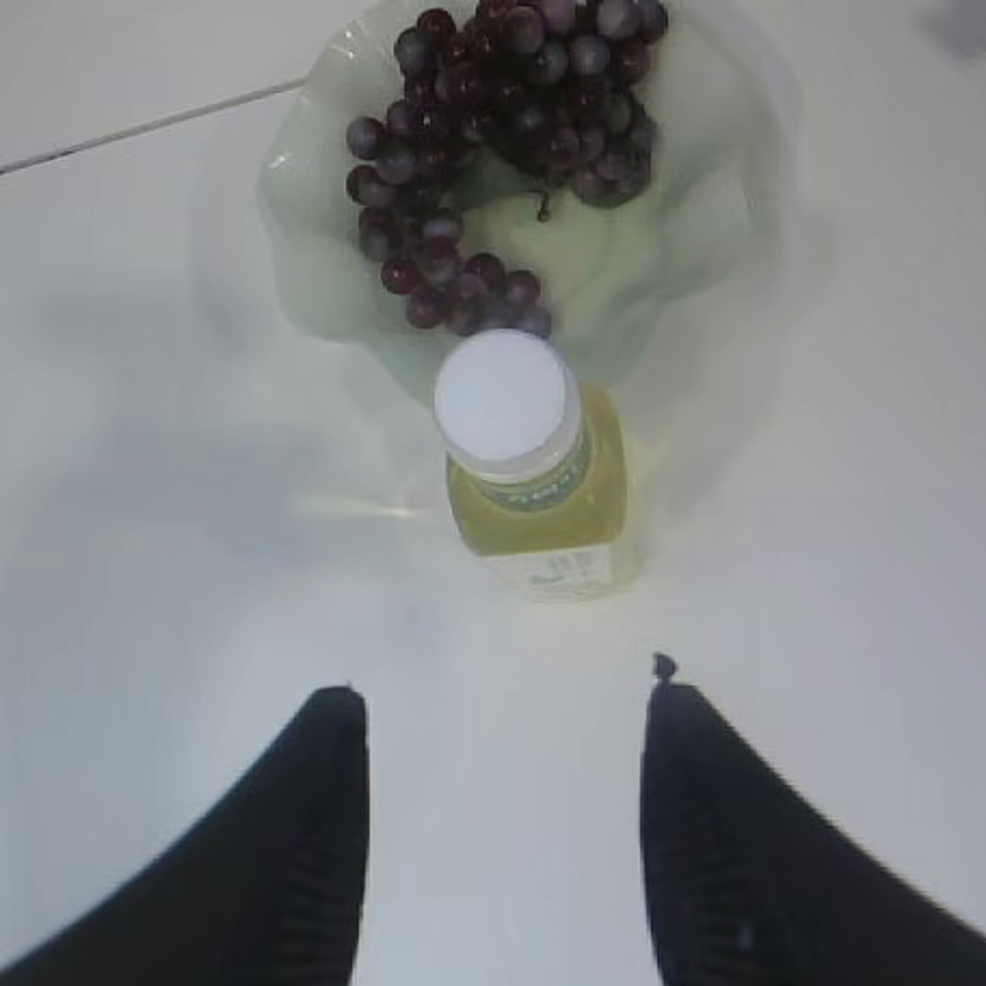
The remaining forward travel before the fingers are even with the bottle at (533, 437) is 7 inches.
The fingertips would come level with the dark grape at (403, 280) after a forward move of 16 inches.
To grasp the dark grape at (403, 280), the jaws have to slide left.
